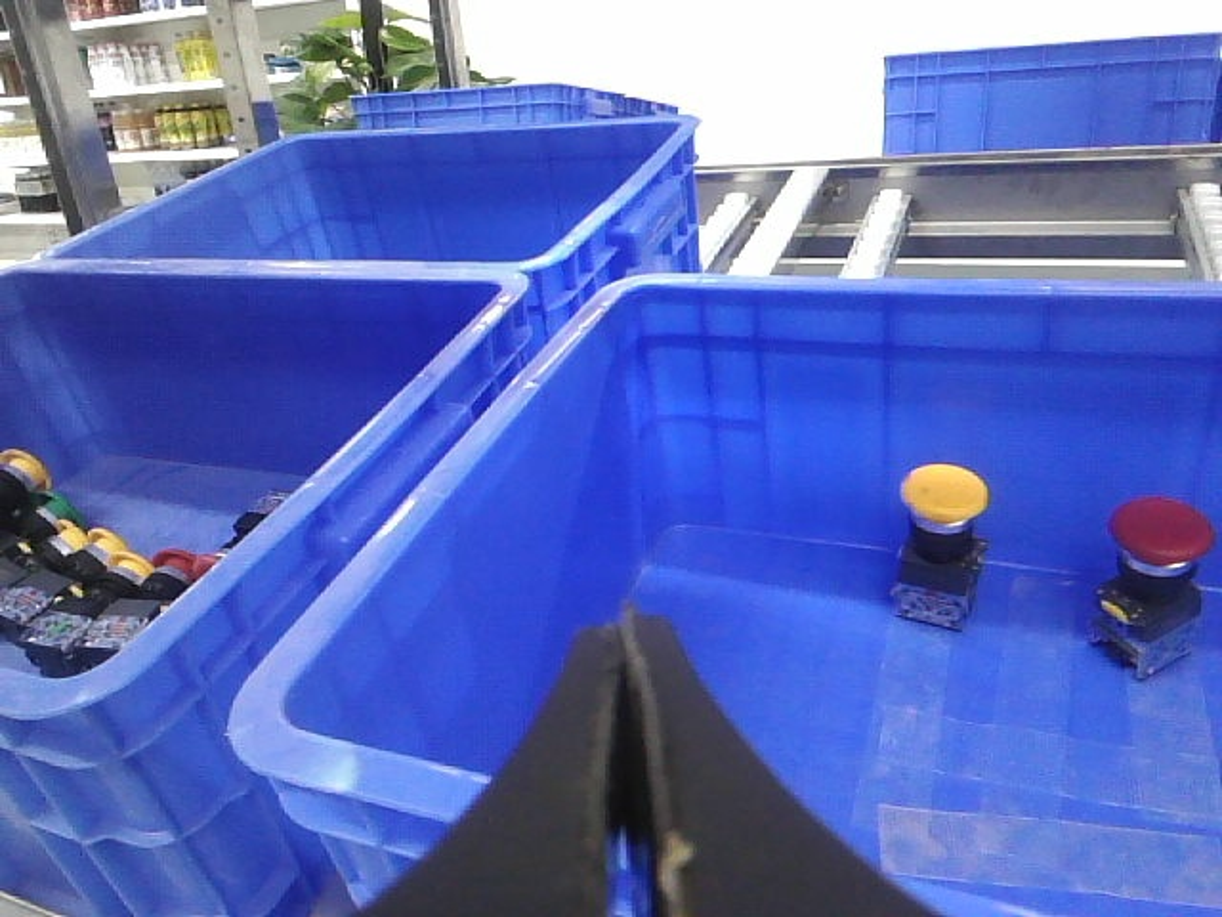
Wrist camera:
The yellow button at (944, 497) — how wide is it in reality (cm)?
4 cm
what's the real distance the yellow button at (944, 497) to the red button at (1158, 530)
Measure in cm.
8 cm
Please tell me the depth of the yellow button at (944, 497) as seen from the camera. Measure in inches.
16 in
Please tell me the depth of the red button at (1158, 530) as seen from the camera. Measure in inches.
15 in
